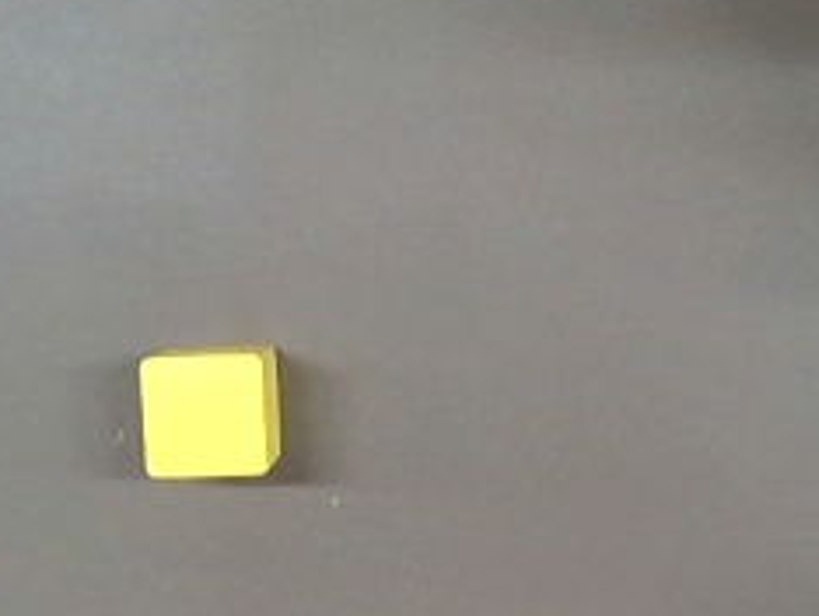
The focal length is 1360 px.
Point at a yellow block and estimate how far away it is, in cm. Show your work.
Pixel: (204, 397)
Endpoints: (145, 413), (278, 413)
Apparent size = 278 − 145 = 133 px
Real size ≈ 5.4 cm
Distance from the camera = focal length × real size / apparent size = 1360 × 5.4 / 133 = 55.2 cm
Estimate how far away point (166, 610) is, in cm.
60.7
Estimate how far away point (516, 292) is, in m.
0.59
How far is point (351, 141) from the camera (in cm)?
58.2
